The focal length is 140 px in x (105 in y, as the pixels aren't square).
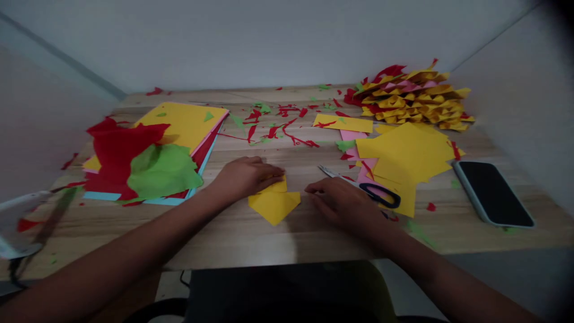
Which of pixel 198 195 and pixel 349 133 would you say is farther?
pixel 349 133

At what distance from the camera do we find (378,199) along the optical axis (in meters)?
0.267

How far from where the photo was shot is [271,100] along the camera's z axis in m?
0.430

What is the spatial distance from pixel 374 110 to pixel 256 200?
1.422 ft

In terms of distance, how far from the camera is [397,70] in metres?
0.417

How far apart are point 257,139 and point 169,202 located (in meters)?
0.250

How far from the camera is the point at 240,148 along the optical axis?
34.0 cm

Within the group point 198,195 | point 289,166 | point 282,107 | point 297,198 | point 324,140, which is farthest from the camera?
point 282,107

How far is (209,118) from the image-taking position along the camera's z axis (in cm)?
38.2

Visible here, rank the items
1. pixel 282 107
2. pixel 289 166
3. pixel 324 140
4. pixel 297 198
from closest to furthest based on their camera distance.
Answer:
1. pixel 297 198
2. pixel 289 166
3. pixel 324 140
4. pixel 282 107

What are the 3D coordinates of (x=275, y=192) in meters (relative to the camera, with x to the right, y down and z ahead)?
(-0.022, 0.087, 0.278)

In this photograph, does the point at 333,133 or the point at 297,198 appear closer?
the point at 297,198

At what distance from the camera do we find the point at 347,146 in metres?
0.334

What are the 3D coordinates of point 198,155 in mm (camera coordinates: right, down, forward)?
(-205, -14, 325)

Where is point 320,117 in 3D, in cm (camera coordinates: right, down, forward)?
(9.4, -15.7, 38.8)

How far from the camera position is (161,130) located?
1.117 feet

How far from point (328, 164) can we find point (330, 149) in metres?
0.051

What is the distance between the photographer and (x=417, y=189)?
0.280 meters

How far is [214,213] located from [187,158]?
0.183 metres

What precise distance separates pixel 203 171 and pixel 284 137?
214mm

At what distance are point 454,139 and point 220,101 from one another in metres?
0.642

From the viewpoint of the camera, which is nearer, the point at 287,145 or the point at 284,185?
the point at 284,185

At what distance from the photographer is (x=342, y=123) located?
14.50 inches
